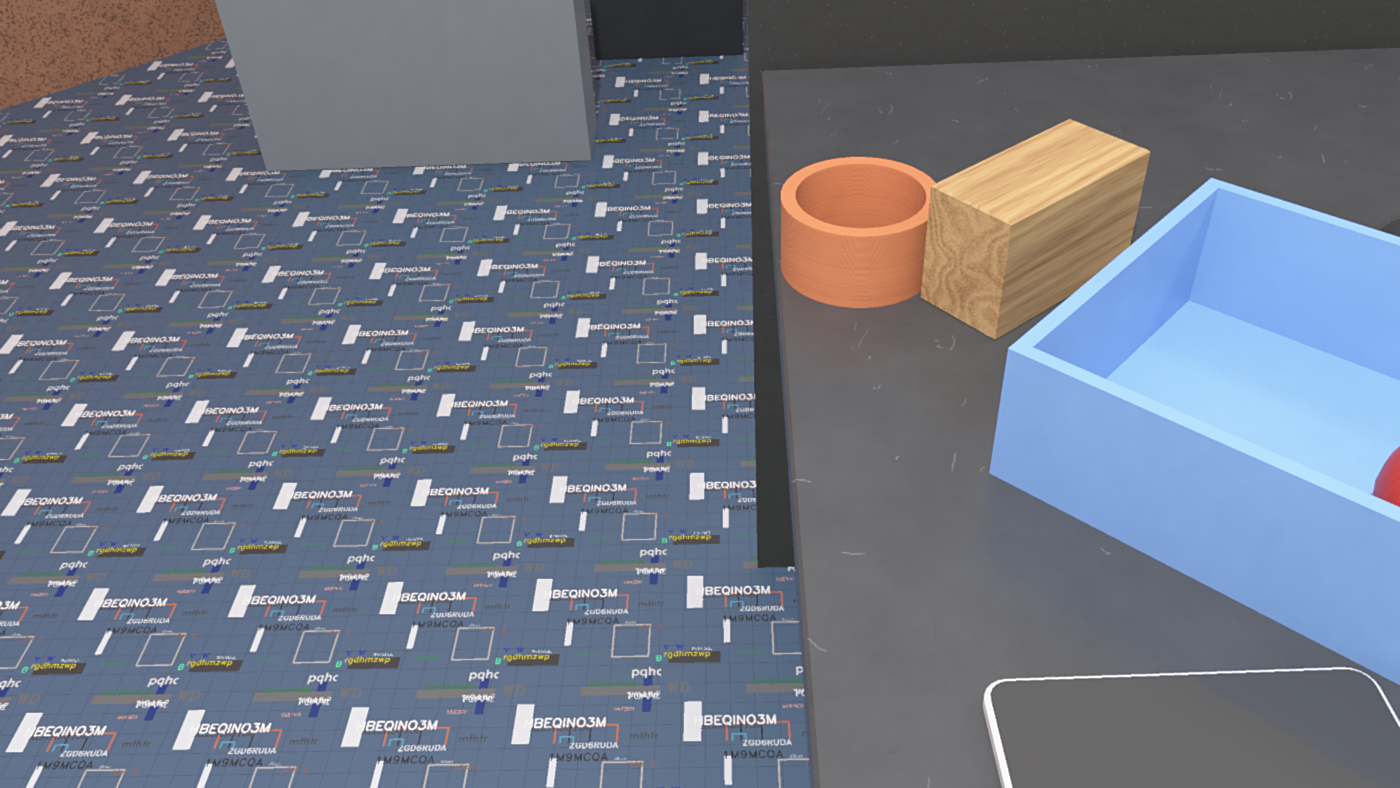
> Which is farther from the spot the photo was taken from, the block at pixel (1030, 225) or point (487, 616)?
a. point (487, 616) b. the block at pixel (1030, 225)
a
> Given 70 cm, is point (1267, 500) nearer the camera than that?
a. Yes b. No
a
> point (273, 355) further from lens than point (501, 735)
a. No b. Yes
b
